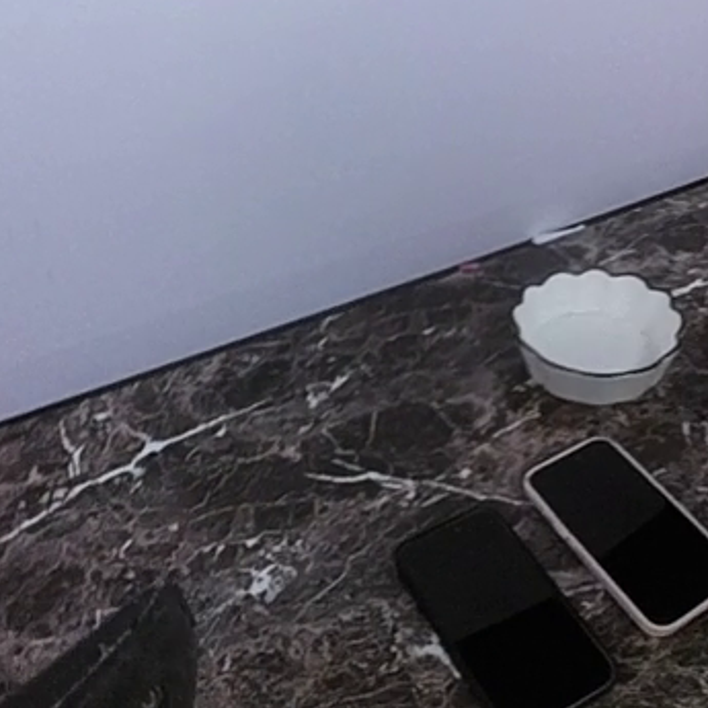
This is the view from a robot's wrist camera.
(1) Is the separation between the phone at (628, 530) and the tool tip below 80 cm? Answer in JSON.
Solution: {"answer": true}
